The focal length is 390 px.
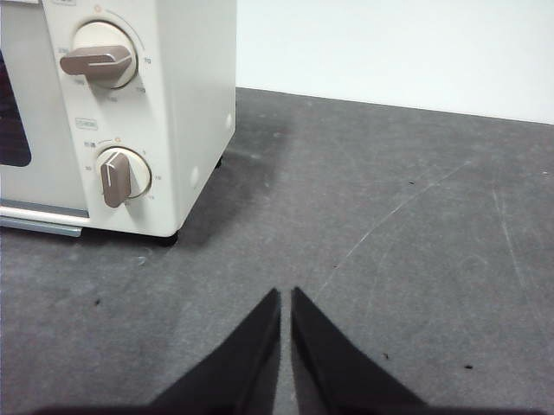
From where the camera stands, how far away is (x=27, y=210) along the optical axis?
0.292 m

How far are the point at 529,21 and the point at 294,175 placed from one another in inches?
17.95

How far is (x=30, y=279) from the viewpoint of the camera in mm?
279

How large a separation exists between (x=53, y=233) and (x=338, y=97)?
1.709 ft

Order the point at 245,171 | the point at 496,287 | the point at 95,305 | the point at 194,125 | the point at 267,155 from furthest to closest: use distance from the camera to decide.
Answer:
the point at 267,155
the point at 245,171
the point at 496,287
the point at 194,125
the point at 95,305

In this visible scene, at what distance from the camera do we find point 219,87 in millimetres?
350

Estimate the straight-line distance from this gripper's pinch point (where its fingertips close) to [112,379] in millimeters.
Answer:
156

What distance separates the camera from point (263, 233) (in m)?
0.349

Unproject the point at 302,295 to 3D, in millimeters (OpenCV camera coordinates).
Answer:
(5, 25, 111)

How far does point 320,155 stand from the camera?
494mm

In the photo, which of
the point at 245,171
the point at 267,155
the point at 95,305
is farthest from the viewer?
the point at 267,155

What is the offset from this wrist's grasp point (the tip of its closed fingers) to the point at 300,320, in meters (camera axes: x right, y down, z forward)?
(0.003, -0.002, -0.027)

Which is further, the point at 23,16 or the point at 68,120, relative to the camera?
the point at 68,120

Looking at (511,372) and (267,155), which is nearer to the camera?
(511,372)

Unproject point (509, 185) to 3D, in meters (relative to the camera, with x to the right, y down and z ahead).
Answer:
(0.269, -0.025, 0.469)

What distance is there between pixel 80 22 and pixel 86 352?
189mm

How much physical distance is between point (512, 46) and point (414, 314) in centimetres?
53.0

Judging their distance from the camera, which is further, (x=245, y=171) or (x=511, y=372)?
(x=245, y=171)

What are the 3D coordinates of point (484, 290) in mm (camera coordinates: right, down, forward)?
(159, 67, 311)

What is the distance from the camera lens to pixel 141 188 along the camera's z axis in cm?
26.4

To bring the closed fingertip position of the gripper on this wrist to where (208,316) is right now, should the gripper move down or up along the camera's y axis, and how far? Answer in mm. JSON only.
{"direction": "down", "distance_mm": 45}

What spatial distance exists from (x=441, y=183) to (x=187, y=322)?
0.334 m

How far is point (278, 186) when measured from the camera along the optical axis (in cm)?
42.0

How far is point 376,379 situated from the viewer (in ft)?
0.236

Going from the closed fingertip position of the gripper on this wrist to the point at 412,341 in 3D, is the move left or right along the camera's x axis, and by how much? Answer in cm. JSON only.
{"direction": "right", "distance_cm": 8.5}

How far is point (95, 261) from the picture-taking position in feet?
0.985

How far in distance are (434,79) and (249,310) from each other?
548 mm
